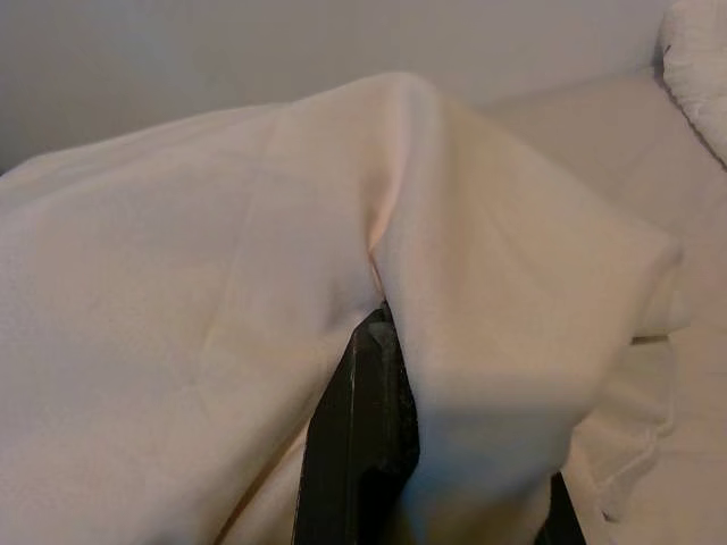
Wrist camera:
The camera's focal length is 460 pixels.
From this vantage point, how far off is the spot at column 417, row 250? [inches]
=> 3.2 in.
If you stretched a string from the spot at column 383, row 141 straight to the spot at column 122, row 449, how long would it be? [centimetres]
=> 9.0 cm.
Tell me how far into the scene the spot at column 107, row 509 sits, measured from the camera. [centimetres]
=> 7.1 cm.
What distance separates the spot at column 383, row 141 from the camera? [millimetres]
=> 121 mm.
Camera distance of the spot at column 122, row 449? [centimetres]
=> 7.6 cm.
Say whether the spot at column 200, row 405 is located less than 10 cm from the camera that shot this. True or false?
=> True.
